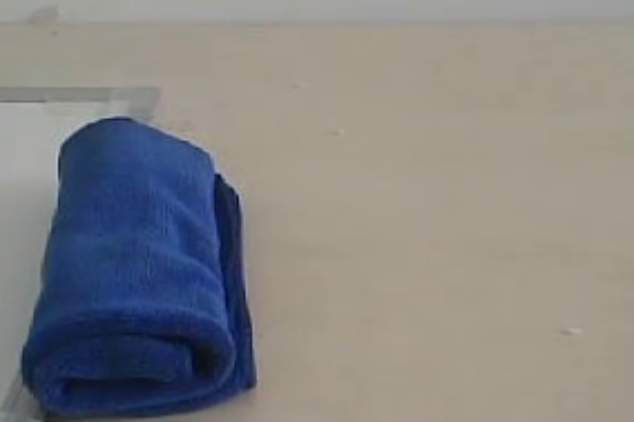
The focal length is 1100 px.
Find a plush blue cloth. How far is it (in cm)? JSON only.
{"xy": [141, 331], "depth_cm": 37.0}
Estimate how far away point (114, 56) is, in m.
0.642
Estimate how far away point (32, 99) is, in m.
0.587
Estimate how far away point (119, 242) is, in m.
0.402
